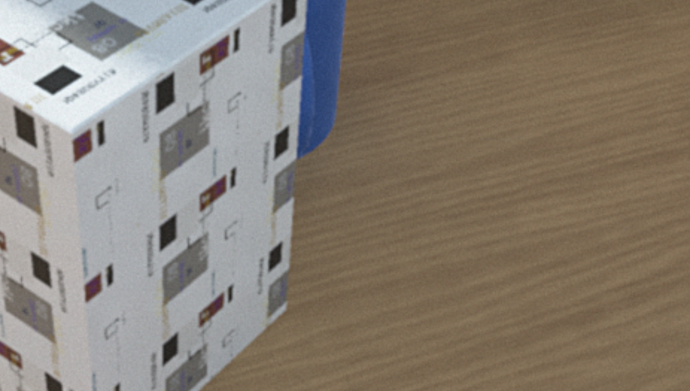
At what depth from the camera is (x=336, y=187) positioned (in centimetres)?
55.8

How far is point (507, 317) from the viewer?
20.18 inches

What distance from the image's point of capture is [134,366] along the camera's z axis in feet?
1.410

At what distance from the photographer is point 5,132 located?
36.3cm

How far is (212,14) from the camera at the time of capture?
1.257 ft

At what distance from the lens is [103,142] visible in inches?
14.04

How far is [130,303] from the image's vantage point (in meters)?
0.409

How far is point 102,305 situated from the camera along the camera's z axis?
0.395 meters

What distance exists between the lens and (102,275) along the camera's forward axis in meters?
0.388
